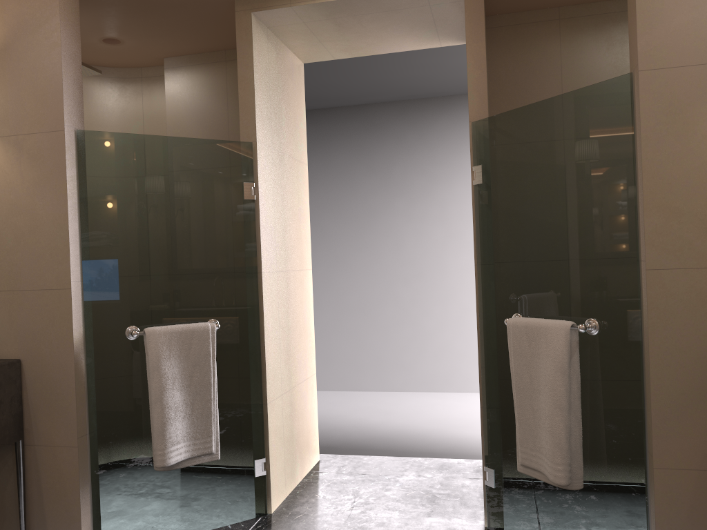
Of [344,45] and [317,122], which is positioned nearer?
[344,45]

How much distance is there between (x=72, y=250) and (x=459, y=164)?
371 centimetres

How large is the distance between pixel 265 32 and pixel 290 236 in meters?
1.06

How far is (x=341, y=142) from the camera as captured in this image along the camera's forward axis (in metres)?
5.68

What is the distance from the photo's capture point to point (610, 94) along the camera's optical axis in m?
5.31

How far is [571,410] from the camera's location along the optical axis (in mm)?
2230

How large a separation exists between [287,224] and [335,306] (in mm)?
2476

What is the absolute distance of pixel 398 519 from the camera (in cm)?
283

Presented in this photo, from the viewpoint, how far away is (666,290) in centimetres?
196

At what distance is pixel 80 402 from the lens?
8.19 feet

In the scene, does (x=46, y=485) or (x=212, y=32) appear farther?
(x=212, y=32)

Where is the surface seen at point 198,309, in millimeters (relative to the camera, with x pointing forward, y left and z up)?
(6010, 1521, -437)

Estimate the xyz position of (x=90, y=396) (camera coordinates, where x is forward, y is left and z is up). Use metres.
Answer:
(4.81, 2.06, -1.03)

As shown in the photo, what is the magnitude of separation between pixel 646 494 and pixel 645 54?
3211mm

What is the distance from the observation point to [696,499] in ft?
6.38

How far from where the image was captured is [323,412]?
4939 millimetres

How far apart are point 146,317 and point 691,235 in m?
4.99

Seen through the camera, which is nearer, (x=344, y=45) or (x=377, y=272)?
(x=344, y=45)

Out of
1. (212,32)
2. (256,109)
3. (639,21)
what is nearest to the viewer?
(639,21)

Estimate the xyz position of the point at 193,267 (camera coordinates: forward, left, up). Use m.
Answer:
(6.07, 1.59, -0.02)

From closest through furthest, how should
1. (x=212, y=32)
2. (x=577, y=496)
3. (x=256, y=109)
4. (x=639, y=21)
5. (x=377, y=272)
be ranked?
(x=639, y=21)
(x=256, y=109)
(x=212, y=32)
(x=577, y=496)
(x=377, y=272)

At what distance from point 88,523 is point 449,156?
160 inches

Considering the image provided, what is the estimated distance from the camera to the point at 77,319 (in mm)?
2499
